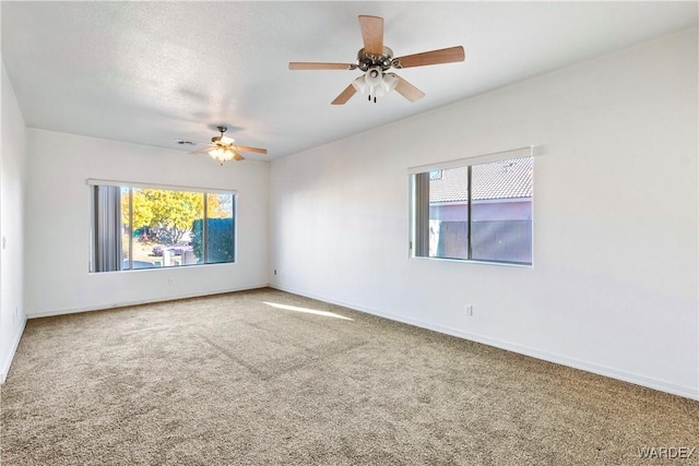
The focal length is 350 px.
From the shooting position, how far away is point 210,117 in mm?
4301

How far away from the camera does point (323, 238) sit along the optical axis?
589cm

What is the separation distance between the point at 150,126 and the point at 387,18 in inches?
146

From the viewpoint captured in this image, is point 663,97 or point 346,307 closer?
point 663,97

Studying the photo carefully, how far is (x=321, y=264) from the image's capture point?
19.5 ft

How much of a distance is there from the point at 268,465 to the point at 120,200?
533 cm

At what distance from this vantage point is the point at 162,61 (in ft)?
9.41

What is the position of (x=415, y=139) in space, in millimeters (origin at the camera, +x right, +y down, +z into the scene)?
(836, -1188, 4395)

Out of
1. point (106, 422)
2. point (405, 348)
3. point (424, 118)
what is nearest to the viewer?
point (106, 422)

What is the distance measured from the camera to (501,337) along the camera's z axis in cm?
359

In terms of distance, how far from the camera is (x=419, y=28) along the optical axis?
8.08ft

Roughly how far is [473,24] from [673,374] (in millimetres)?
2965

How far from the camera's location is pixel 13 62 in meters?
2.89

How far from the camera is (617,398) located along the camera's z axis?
2.53 meters

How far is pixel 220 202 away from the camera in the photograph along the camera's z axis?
674 centimetres

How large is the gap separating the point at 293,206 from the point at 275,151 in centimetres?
107

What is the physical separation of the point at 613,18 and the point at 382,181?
2908 mm

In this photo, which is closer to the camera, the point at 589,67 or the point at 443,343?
the point at 589,67

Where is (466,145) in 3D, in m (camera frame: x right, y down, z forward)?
(1.31, -0.97, 3.87)

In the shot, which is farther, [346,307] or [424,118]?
[346,307]

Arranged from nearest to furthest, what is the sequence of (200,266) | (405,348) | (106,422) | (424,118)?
(106,422) → (405,348) → (424,118) → (200,266)

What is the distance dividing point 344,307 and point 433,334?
5.63ft

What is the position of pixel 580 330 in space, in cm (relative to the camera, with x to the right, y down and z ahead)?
(202, 85, 304)
